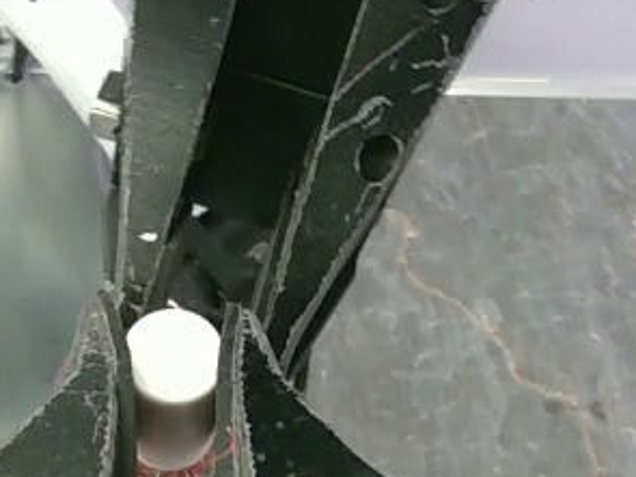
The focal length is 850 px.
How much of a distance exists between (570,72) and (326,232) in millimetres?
658

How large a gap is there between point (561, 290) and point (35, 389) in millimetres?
377

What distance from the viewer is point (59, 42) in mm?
458

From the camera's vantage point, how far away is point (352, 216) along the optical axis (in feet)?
0.528

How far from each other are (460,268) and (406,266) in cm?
3.8

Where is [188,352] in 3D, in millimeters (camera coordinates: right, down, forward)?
(-19, 17, 122)

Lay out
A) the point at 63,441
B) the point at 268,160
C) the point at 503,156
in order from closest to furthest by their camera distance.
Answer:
1. the point at 63,441
2. the point at 268,160
3. the point at 503,156

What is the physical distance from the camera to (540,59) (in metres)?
0.776

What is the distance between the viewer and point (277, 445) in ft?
0.293

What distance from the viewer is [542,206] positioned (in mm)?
667

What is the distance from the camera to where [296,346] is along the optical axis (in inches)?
6.54

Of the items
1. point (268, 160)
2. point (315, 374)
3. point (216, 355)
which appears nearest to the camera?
point (216, 355)

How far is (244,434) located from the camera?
92 millimetres

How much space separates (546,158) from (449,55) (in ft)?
1.864

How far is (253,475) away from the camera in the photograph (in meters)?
0.080

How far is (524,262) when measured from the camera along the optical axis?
0.637 m

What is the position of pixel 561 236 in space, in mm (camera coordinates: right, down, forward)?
(176, -2, 650)

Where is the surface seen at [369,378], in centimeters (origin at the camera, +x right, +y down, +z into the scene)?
(3.3, 9.4, 58.3)

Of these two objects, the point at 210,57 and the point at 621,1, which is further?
the point at 621,1

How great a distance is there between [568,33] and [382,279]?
292mm

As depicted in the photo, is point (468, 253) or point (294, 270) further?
point (468, 253)

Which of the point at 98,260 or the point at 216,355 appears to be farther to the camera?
the point at 98,260

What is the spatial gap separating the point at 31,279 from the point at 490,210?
356 millimetres
